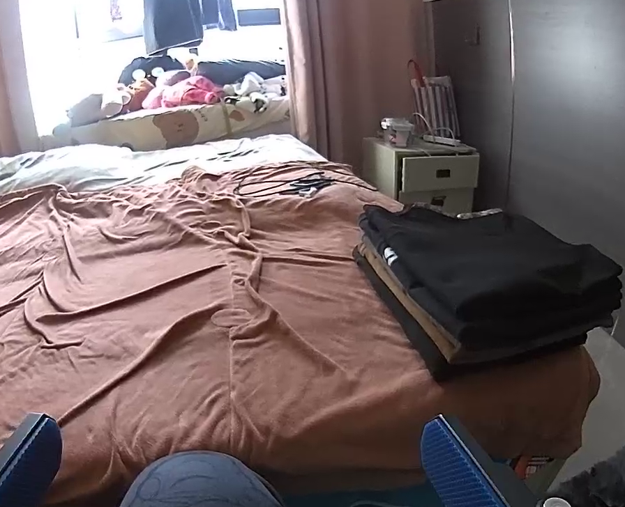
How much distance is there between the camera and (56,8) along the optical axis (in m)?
1.473

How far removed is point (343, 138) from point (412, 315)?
128.8 centimetres

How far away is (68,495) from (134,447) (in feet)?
0.251

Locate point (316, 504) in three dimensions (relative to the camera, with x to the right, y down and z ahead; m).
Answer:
(0.011, 0.236, 0.370)

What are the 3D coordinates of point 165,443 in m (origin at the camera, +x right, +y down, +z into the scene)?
(-0.119, 0.157, 0.326)

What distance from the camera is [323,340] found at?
0.461 meters

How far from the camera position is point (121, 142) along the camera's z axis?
1.530 metres

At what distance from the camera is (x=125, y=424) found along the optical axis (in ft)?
1.124

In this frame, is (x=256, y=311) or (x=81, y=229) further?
(x=81, y=229)

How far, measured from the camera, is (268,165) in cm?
109.7

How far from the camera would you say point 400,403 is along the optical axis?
37.6 centimetres

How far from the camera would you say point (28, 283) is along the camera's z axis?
601 mm

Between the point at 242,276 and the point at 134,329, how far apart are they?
17.1 centimetres

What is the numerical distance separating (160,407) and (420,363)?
0.257 metres

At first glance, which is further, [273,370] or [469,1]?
[469,1]

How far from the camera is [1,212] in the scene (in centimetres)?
91.4

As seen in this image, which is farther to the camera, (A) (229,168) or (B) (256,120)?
(B) (256,120)
